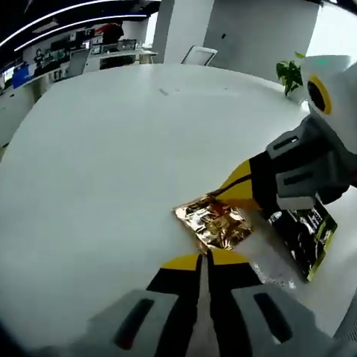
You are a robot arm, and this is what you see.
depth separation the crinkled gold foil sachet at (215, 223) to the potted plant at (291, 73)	0.444 m
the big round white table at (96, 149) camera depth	0.208 m
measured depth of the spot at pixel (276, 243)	0.134 m
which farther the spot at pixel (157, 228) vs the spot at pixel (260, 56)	the spot at pixel (260, 56)
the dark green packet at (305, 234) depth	0.136 m
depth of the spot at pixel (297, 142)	0.110 m
